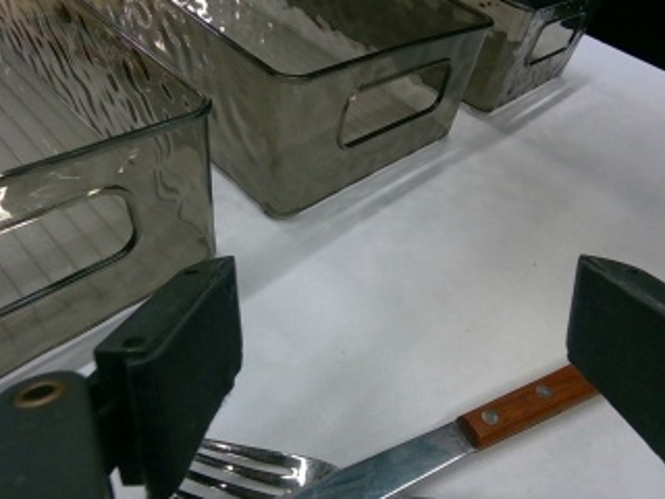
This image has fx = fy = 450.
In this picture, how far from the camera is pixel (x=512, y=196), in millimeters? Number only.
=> 267
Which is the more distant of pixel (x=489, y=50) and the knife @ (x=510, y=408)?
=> pixel (x=489, y=50)
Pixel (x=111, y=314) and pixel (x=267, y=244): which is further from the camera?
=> pixel (x=267, y=244)
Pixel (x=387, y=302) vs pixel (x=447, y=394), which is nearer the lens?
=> pixel (x=447, y=394)
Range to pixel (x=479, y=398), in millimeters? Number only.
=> 176
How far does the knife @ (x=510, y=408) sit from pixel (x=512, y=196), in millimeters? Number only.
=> 146
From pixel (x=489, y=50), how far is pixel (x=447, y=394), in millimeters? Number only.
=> 237
